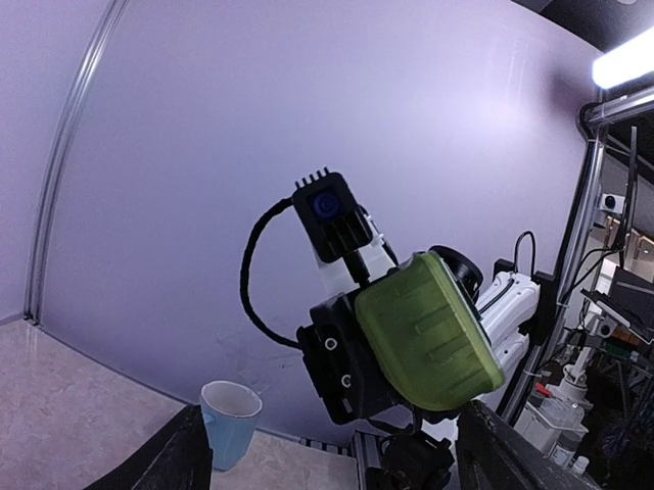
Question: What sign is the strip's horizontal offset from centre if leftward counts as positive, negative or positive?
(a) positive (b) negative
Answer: b

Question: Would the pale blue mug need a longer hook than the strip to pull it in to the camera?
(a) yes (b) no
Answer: a

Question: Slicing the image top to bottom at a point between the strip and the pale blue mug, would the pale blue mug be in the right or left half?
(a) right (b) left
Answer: b

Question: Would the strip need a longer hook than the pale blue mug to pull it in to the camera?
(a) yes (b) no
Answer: b

